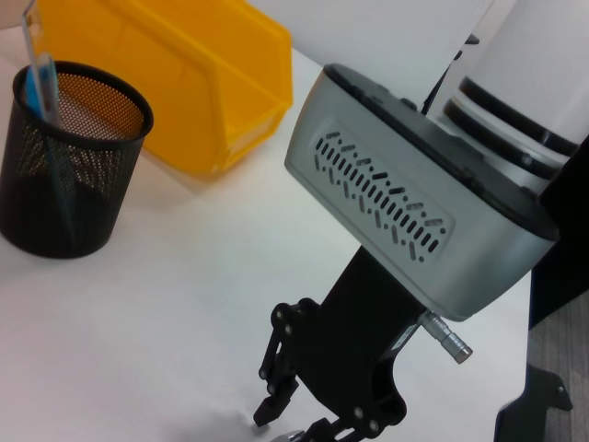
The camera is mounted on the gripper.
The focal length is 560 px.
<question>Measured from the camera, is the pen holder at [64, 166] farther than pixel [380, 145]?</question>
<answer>Yes.</answer>
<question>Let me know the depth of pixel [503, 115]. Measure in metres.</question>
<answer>About 0.194 m.</answer>
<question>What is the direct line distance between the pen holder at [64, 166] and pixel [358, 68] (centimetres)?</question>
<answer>About 60.3 cm.</answer>
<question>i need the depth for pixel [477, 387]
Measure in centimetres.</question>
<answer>About 47.2 cm.</answer>
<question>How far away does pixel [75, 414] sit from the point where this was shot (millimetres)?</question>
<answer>About 311 mm.</answer>
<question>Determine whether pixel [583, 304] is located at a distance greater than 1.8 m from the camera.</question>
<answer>Yes.</answer>
